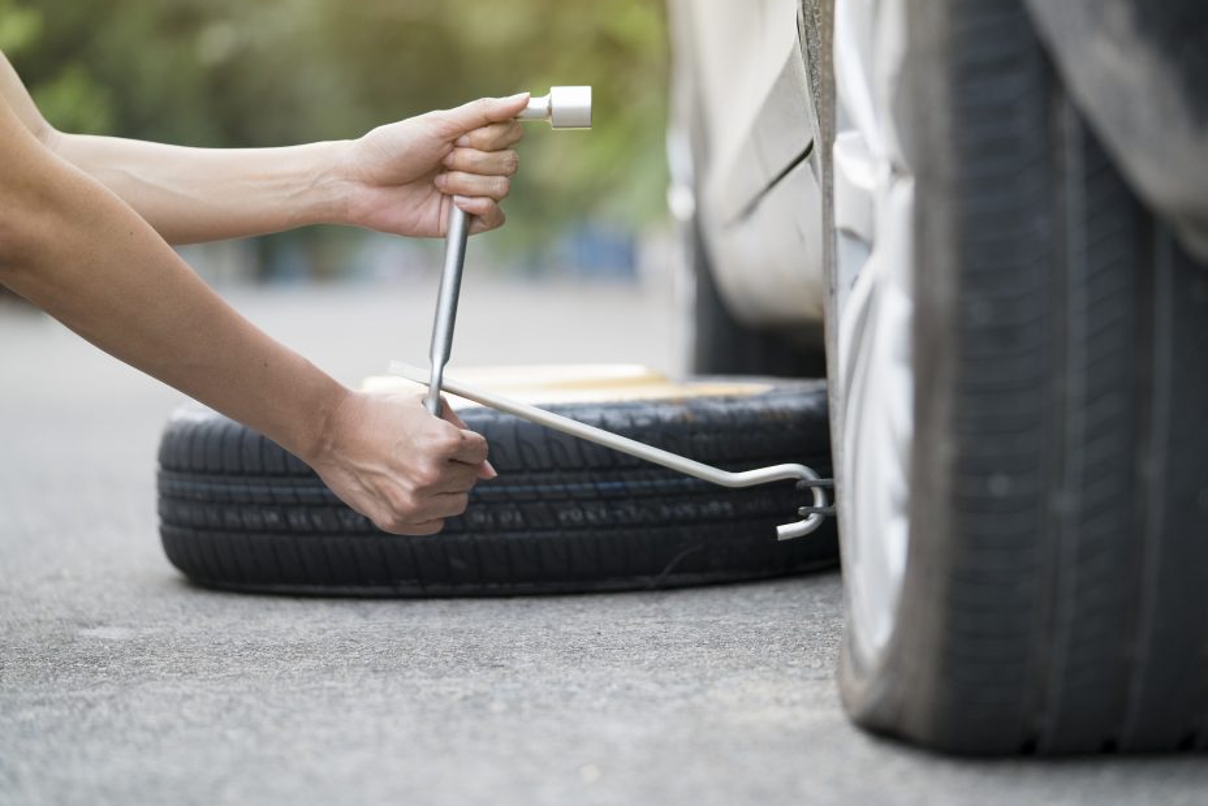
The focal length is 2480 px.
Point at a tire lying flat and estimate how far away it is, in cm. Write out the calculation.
Location: (509, 514)
Edges: (163, 526), (824, 473)
Size in the image = √((824 − 163)² + (526 − 473)²) = 663 px
Actual size ≈ 57.0 cm
Depth = focal length × actual size / size in the image = 2480 × 57.0 / 663 = 213.2 cm
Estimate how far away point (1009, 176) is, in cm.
141.8
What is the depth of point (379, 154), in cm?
196.9
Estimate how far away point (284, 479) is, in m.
2.126
